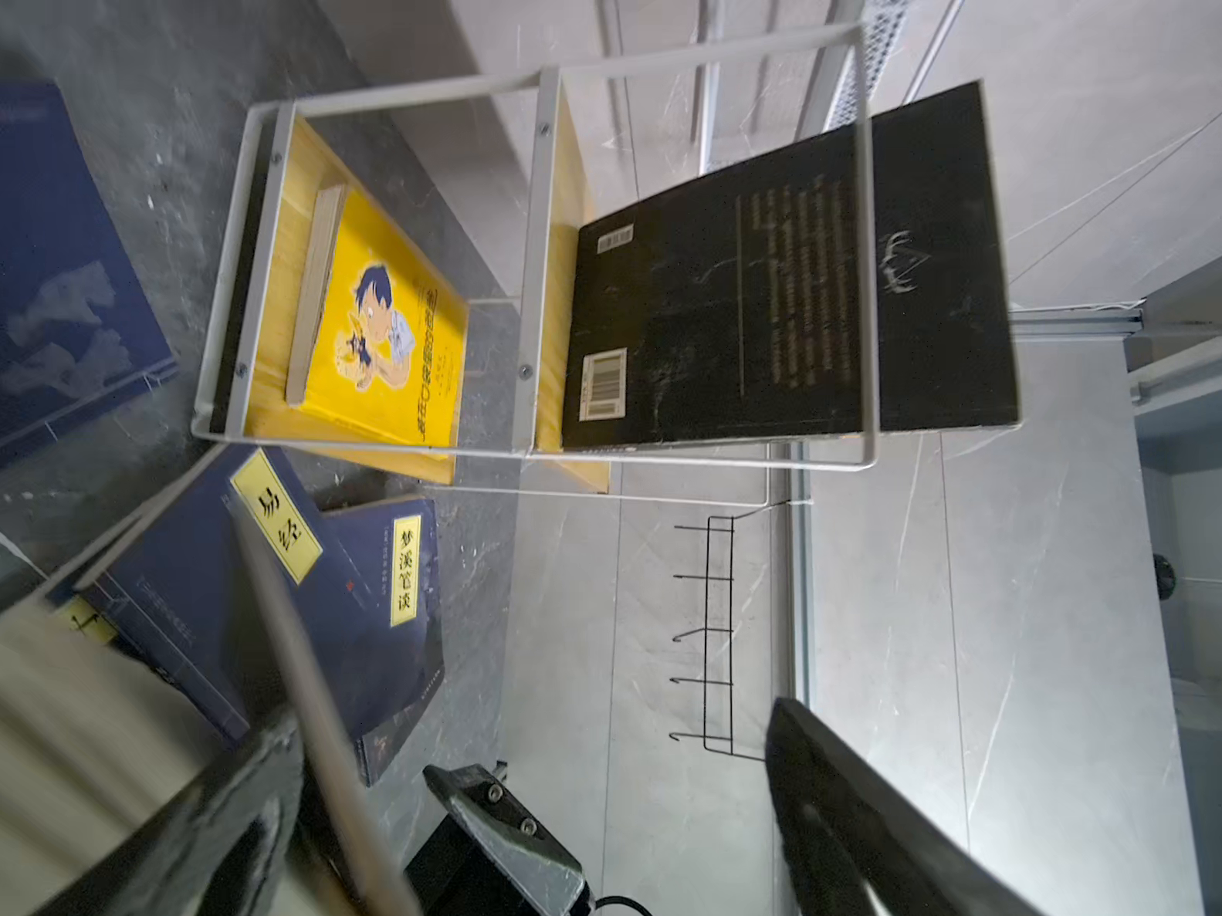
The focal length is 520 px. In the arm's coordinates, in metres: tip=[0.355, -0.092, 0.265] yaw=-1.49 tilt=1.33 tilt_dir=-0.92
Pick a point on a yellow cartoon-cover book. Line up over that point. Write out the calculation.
Yellow cartoon-cover book: pixel (387, 358)
Where the gripper would land: left of the image
Gap right in the image ≈ 0.262 m
Gap up in the image ≈ 0.138 m
Image right, in the arm's axes = (cos(yaw), sin(yaw)) = (cos(-1.49), sin(-1.49)) = (0.081, -0.997)
Image up, in the arm's axes = (-sin(yaw), cos(yaw)) = (0.997, 0.081)
Move = gap right · image right + gap up · image up = 0.262 · (0.081, -0.997) + 0.138 · (0.997, 0.081) = (0.159, -0.250) m
Target = tip + move = (0.355, -0.092) + (0.159, -0.250) = (0.514, -0.342) m
Length of the move = √(0.159² + (-0.250)²) = 0.296 m
Lined up to begin with (within 0.02 m)? 0.296 ≥ 0.02, so no
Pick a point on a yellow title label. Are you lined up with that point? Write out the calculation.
Yellow title label: pixel (258, 484)
Where the gripper would land: left of the image
Gap right in the image ≈ 0.175 m
Gap up in the image ≈ 0.045 m
Image right, in the arm's axes = (cos(yaw), sin(yaw)) = (cos(-1.49), sin(-1.49)) = (0.081, -0.997)
Image up, in the arm's axes = (-sin(yaw), cos(yaw)) = (0.997, 0.081)
Move = gap right · image right + gap up · image up = 0.175 · (0.081, -0.997) + 0.045 · (0.997, 0.081) = (0.059, -0.171) m
Target = tip + move = (0.355, -0.092) + (0.059, -0.171) = (0.414, -0.263) m
Length of the move = √(0.059² + (-0.171)²) = 0.181 m
Lined up (within 0.02 m)? 0.181 ≥ 0.02, so no
